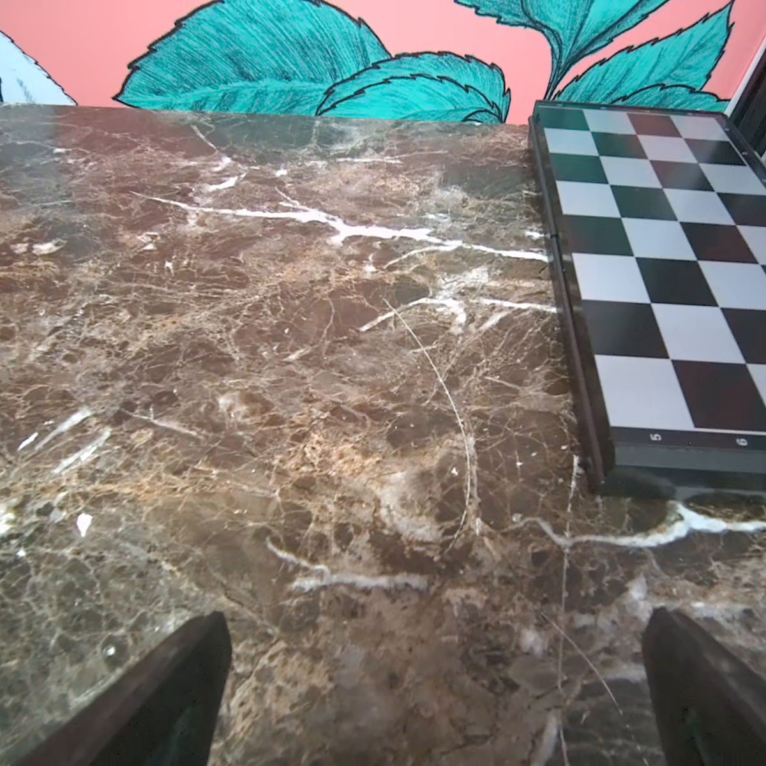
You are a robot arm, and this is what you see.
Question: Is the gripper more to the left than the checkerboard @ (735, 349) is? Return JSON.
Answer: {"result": true}

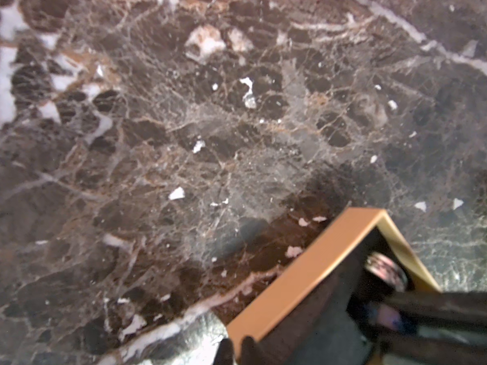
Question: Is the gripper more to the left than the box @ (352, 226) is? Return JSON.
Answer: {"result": true}

